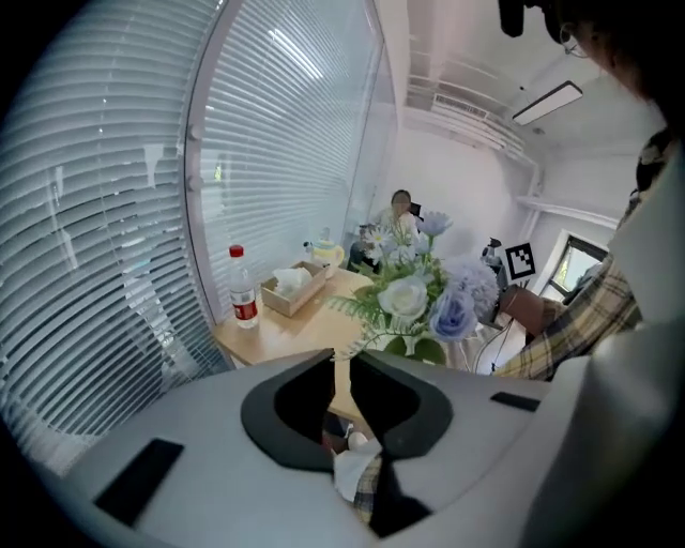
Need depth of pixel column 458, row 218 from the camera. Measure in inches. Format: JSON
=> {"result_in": 110.1}
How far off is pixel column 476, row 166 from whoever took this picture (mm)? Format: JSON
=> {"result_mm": 2312}
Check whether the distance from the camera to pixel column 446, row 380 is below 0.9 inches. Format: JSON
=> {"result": false}
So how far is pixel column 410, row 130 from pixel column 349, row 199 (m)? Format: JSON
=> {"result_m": 2.915}
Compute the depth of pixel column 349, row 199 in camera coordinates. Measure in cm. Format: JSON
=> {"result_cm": 120.3}
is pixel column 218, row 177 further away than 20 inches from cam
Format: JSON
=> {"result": false}
